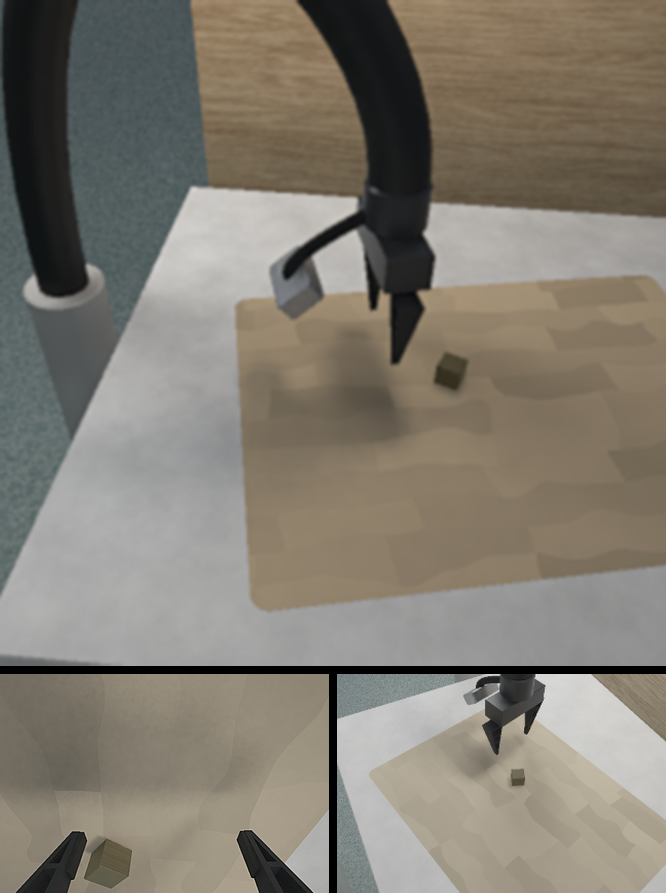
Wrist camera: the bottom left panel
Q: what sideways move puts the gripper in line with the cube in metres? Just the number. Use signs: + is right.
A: -0.040
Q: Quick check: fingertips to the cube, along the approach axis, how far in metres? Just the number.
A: 0.013
